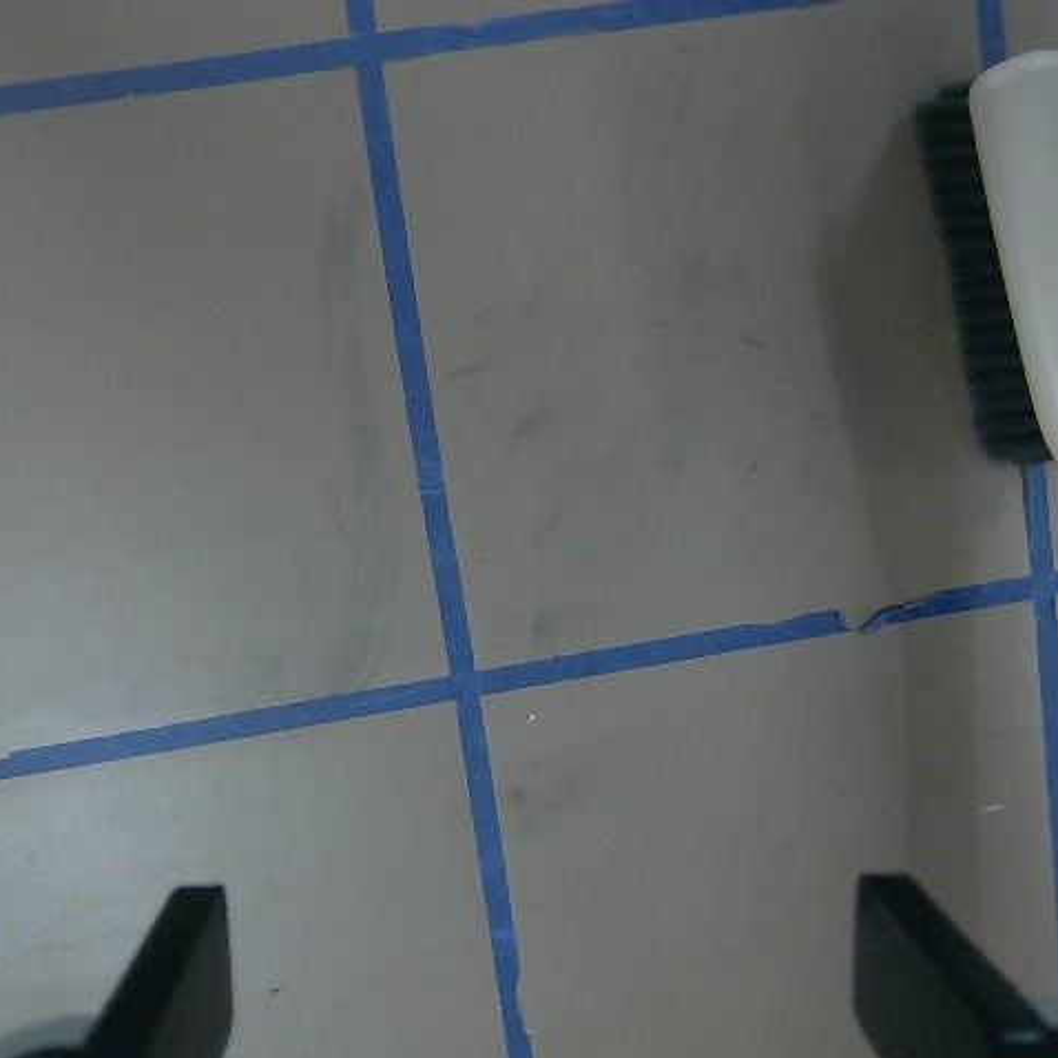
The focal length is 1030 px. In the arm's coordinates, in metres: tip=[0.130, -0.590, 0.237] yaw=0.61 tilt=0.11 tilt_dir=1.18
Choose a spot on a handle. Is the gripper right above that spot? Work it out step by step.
Handle: pixel (1039, 153)
Where the gripper would land: (443, 657)
Error right in the picture ≈ 0.199 m
Error up in the picture ≈ 0.171 m
Picture right, in the arm's axes = (cos(yaw), sin(yaw)) = (cos(0.61), sin(0.61)) = (0.820, 0.573)
Picture up, in the arm's axes = (-sin(yaw), cos(yaw)) = (-0.573, 0.820)
Move = error right · picture right + error up · picture up = 0.199 · (0.820, 0.573) + 0.171 · (-0.573, 0.820) = (0.065, 0.254) m
Goal = tip + move = (0.130, -0.590) + (0.065, 0.254) = (0.195, -0.336) m
Distance to move = √(0.065² + 0.254²) = 0.262 m
Lined up (within 0.02 m)? 0.262 ≥ 0.02, so no
